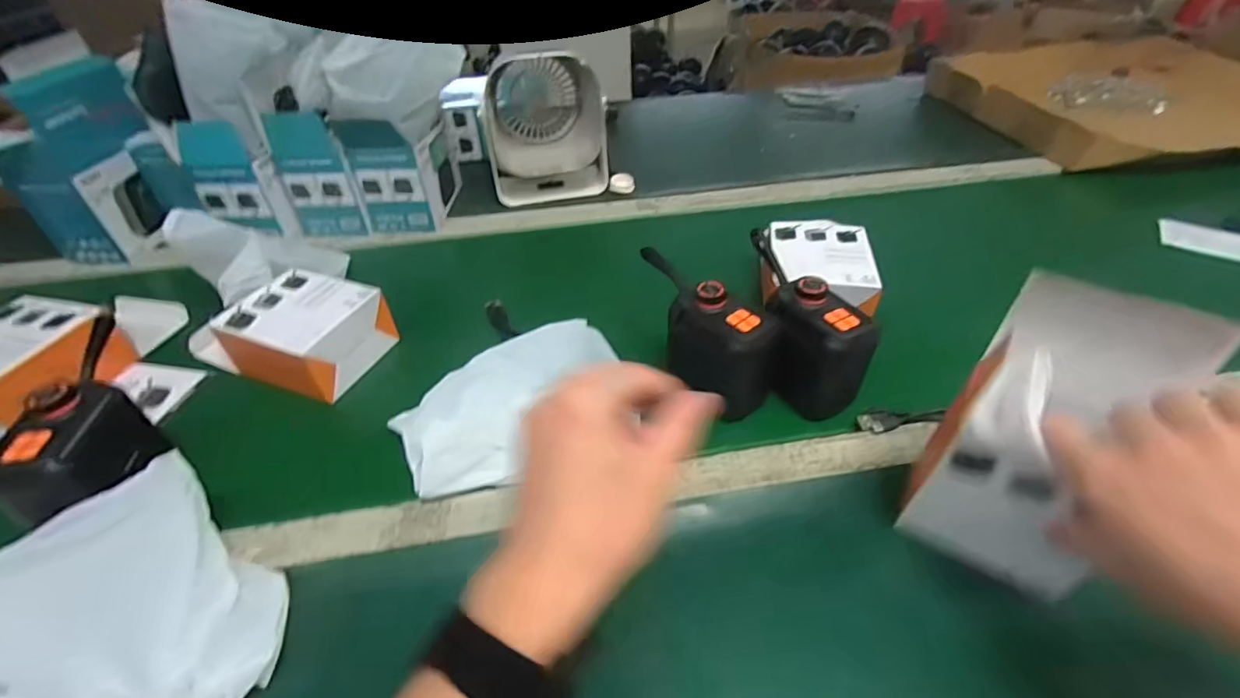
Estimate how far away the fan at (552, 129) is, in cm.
75.1
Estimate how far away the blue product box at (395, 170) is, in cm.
69.2
